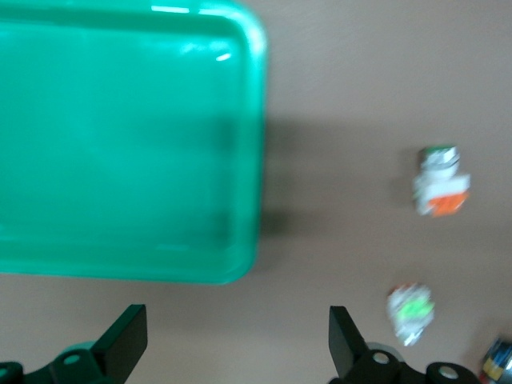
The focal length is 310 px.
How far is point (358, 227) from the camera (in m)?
0.339
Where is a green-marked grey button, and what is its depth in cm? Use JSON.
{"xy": [411, 312], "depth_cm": 35.1}
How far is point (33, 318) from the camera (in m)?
0.385
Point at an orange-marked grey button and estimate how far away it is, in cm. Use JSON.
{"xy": [440, 186], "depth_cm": 29.6}
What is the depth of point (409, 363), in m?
0.410
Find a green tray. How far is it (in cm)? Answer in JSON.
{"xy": [129, 144], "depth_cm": 30.6}
